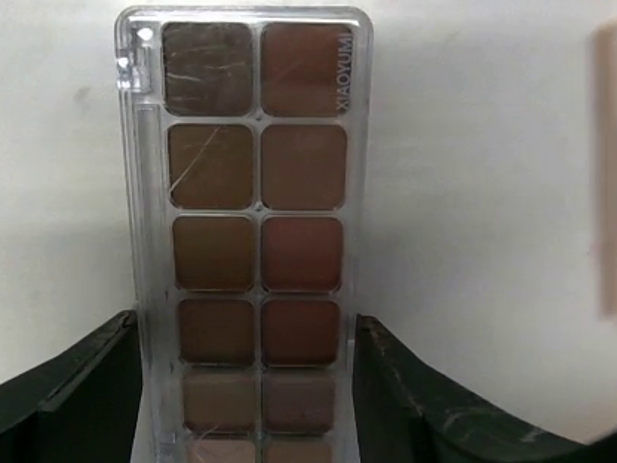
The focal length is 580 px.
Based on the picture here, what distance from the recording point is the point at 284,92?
124mm

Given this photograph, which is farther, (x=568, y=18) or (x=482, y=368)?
(x=482, y=368)

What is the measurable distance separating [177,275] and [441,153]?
67 millimetres

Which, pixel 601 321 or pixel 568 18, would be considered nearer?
pixel 568 18

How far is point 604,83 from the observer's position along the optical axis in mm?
131

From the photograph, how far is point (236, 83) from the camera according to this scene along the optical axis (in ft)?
0.403

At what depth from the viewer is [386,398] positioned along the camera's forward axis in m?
0.101

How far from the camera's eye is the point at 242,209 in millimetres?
131

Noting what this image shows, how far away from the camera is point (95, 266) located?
14.2cm

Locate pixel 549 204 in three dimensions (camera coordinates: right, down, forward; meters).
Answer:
(0.056, -0.006, 0.140)

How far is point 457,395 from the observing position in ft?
0.303

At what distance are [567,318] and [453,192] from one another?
4.6 centimetres

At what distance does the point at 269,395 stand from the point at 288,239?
1.65 inches

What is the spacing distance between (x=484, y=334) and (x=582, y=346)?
0.026m

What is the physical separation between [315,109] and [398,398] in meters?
0.063

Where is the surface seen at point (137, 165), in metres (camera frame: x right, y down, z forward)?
(-0.039, -0.015, 0.130)

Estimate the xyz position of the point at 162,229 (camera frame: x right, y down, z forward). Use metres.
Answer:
(-0.034, 0.000, 0.132)

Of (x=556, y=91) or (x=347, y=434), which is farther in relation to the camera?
(x=347, y=434)

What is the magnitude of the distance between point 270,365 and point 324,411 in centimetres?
1.9

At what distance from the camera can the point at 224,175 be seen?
12.9 centimetres

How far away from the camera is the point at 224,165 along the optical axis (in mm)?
128
